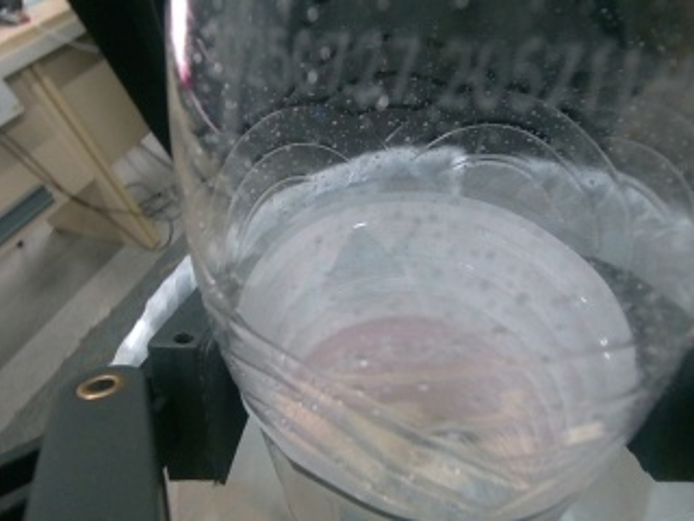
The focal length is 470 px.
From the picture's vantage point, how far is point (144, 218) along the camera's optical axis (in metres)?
1.629

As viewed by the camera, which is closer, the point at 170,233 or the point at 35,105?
the point at 35,105

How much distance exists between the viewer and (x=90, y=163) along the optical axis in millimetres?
1435

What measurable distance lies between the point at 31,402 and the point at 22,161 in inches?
25.90

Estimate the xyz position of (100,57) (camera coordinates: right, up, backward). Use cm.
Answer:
(-72.5, 59.9, -140.9)

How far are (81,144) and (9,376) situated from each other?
2.348 ft

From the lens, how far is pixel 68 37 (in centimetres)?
131.7

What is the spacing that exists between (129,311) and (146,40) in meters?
0.794

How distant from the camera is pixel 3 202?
1253 millimetres

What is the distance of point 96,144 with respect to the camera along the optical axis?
1438 millimetres

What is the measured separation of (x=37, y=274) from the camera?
1.731m

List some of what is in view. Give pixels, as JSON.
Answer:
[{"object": "bottle", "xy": [447, 315]}]

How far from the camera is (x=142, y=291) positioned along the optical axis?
154.6 centimetres

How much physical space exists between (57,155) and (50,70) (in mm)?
225

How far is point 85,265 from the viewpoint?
5.594 ft

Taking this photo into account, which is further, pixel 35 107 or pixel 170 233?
pixel 170 233

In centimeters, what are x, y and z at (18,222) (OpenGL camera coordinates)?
(-88.7, 10.3, -129.8)
